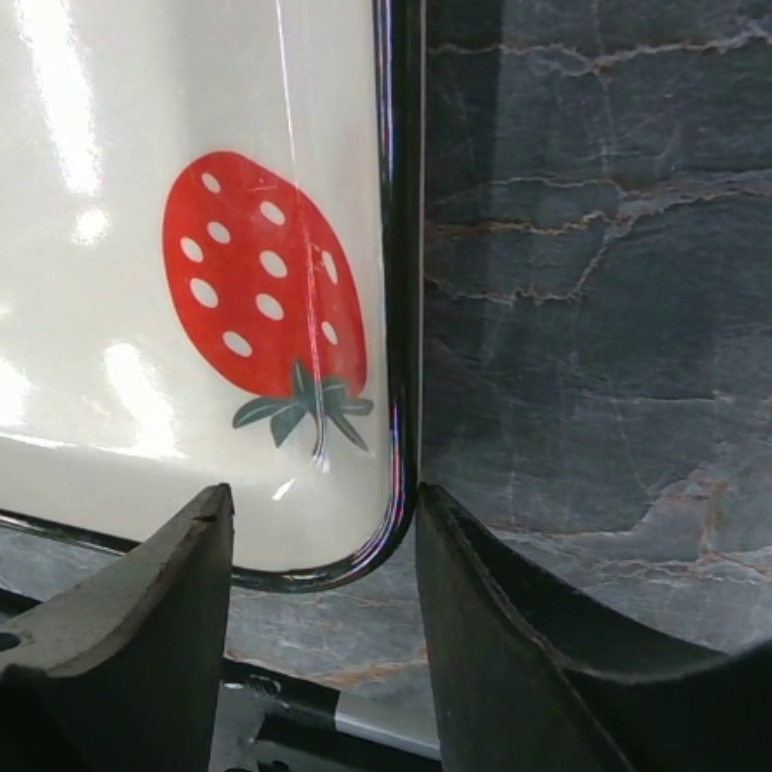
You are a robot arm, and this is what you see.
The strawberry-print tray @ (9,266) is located 8.3 cm from the end effector's fingertips.
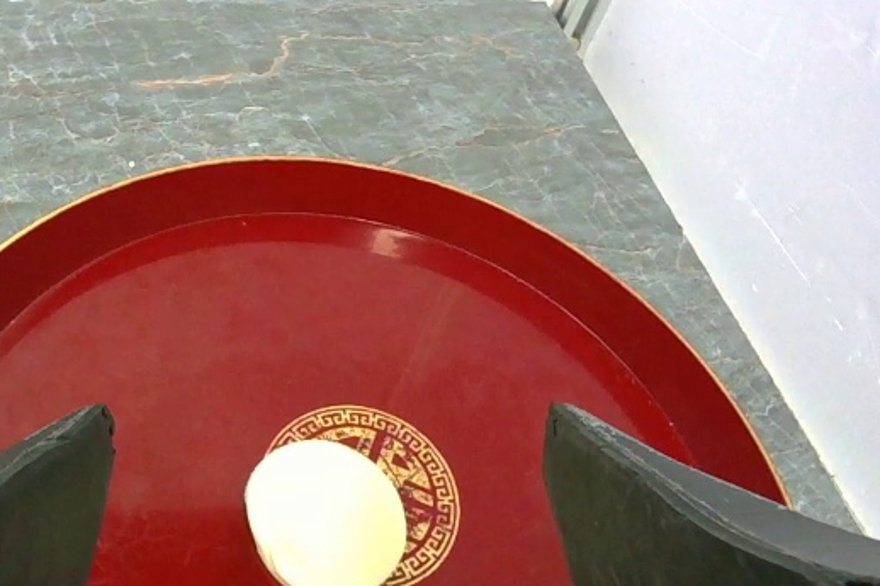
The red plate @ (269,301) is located 15.3 cm from the end effector's fingertips.
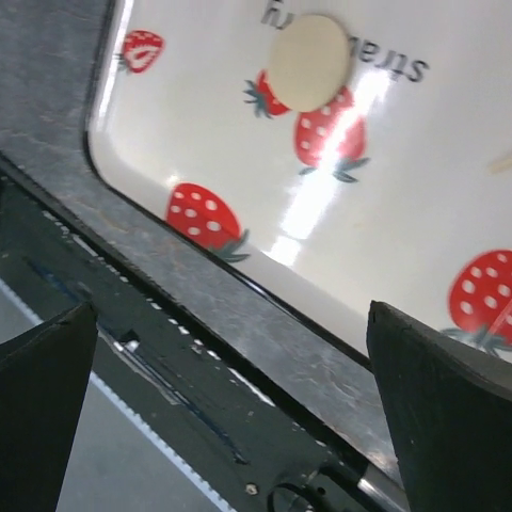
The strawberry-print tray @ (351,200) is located 15.9 cm from the end effector's fingertips.
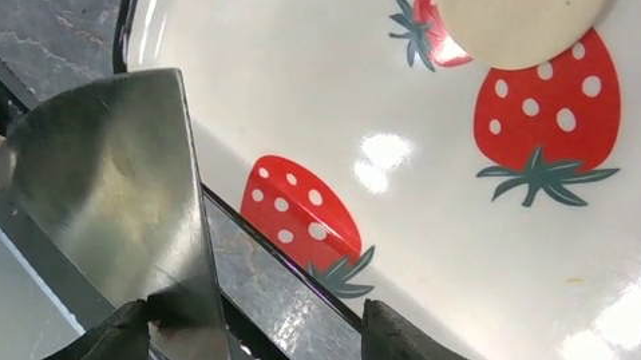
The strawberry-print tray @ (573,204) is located 11.9 cm from the end effector's fingertips.
